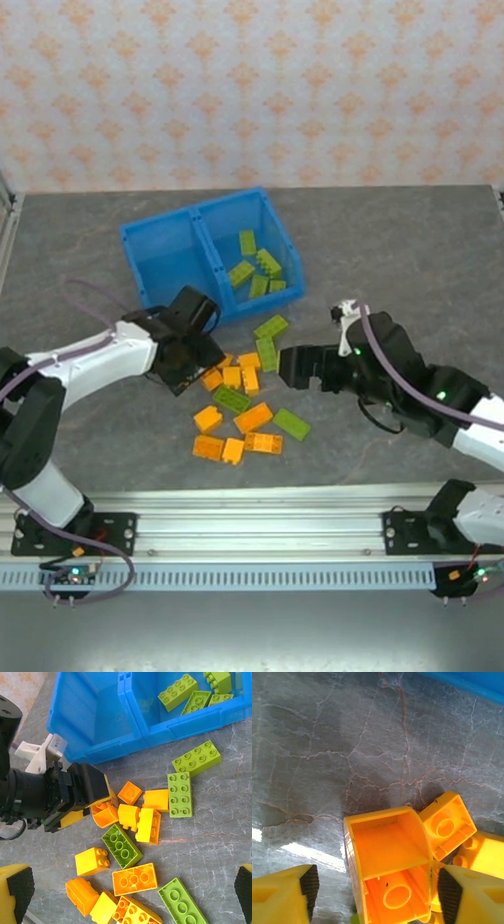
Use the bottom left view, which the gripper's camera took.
### Compared to 3 inches, is the green brick seen at (197,758) wider? Return a boolean.
False

### Estimate depth: the green brick seen at (197,758). No need to be exact. Tell me briefly.
Estimated at 12 inches.

